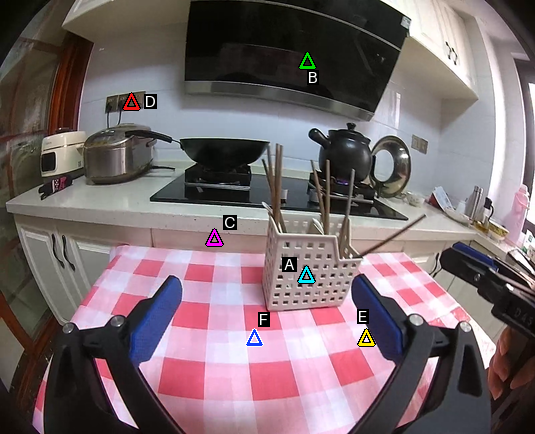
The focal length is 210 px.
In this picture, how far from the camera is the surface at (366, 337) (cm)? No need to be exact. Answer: about 27 cm
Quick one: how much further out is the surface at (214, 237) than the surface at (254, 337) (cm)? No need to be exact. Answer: about 19 cm
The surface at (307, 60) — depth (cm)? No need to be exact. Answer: about 65 cm
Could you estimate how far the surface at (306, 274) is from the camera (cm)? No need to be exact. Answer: about 29 cm
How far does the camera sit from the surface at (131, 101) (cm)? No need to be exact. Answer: about 75 cm
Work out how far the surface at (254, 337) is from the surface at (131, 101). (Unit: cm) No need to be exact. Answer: about 114 cm
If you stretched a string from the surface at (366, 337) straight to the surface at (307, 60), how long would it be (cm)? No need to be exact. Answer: about 92 cm
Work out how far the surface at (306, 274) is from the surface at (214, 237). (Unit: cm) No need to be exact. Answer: about 24 cm
